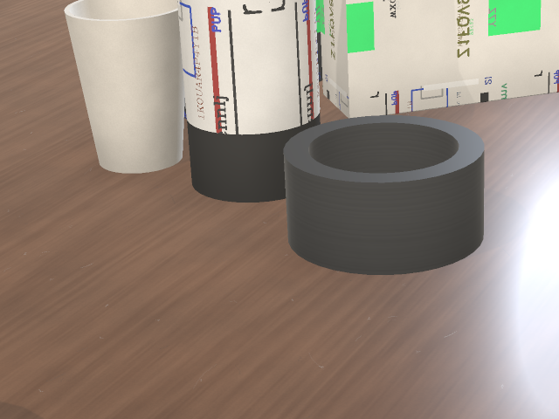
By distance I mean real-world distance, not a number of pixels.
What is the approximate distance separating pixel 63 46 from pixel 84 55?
0.314m

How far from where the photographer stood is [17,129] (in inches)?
35.36

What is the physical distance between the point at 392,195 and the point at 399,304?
0.173 feet

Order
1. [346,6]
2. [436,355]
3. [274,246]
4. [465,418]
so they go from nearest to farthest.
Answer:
[465,418]
[436,355]
[274,246]
[346,6]

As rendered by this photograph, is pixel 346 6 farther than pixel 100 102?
Yes

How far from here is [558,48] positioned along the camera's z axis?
2.959 ft

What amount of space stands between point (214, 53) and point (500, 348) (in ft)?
0.790

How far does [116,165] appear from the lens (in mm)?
810

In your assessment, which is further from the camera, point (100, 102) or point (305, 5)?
point (100, 102)

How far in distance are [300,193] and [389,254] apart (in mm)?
54

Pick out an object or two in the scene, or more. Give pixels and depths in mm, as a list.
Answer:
- cup [131,80]: 781 mm

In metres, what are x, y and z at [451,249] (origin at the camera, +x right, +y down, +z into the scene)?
(0.084, 0.019, 0.665)

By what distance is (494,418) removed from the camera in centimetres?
53.2

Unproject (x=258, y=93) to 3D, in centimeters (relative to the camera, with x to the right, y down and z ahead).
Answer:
(-1.1, -6.2, 73.3)

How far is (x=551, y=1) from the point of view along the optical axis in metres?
0.888

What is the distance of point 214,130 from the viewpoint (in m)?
0.747

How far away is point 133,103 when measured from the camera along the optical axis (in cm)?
78.8

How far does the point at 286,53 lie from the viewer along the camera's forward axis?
0.731 meters
